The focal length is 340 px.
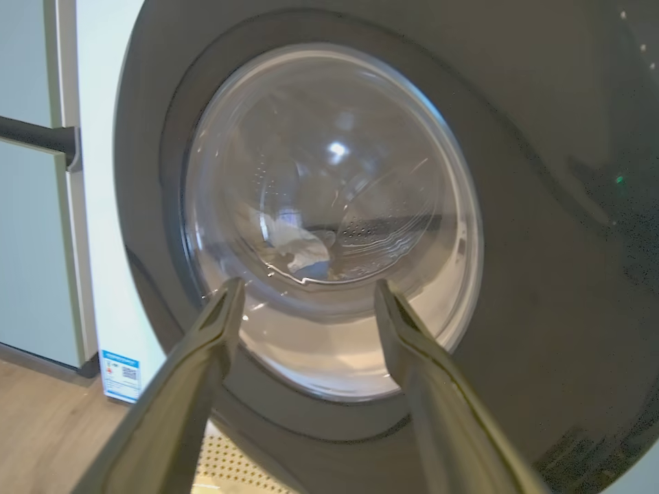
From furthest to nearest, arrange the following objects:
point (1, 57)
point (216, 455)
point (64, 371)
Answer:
point (64, 371) → point (216, 455) → point (1, 57)

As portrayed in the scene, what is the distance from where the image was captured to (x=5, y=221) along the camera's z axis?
1.426 ft

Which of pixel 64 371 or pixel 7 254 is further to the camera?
pixel 64 371

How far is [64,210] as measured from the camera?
42.1 cm

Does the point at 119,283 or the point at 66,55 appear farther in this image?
the point at 119,283

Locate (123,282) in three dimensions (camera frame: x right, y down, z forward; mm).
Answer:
(-293, 51, 464)

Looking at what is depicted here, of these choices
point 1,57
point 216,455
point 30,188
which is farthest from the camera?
point 216,455

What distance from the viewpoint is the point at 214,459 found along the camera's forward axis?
52.6 cm

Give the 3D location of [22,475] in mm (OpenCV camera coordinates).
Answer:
(-485, 364, 488)

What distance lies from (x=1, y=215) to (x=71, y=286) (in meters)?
0.134

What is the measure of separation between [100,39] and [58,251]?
294 millimetres

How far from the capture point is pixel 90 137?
0.383 m

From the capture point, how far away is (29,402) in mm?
587

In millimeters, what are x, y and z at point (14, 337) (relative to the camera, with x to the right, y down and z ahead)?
(-553, 160, 548)

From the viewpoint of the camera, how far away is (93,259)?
45.6cm

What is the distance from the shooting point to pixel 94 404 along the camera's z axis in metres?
0.615

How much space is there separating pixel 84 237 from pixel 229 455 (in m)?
0.395

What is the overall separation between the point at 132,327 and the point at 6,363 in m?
0.405

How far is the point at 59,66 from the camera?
0.342 meters

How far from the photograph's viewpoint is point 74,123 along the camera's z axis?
15.05 inches

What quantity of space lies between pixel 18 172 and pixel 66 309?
0.719 feet

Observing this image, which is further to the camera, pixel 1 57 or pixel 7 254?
pixel 7 254

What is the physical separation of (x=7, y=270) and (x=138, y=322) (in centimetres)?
21.9
